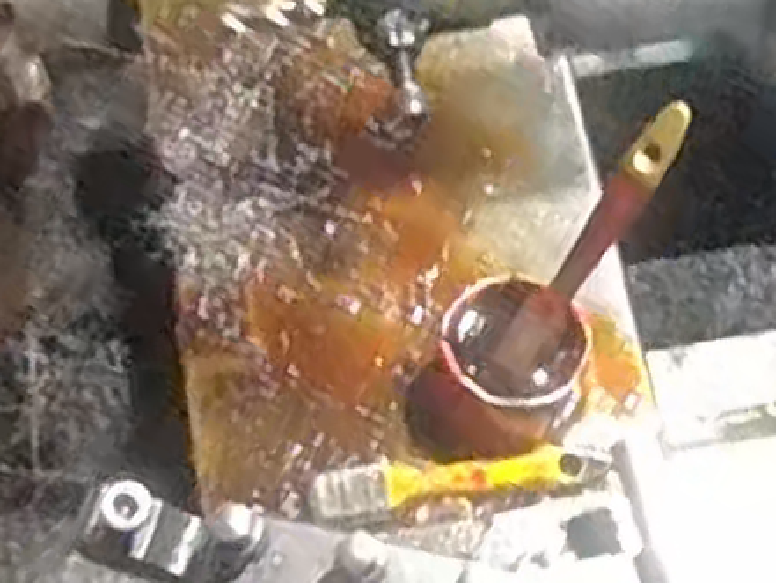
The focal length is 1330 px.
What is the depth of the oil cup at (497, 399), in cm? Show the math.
Edge pixels: (408, 385), (587, 384)
True size ≈ 8.0 cm
Apparent size = sqrt((587 - 408)^2 + (385 - 384)^2) = 179 px
Distance = focal length * true size / apparent size = 1330 * 8.0 / 179 = 59.4 cm
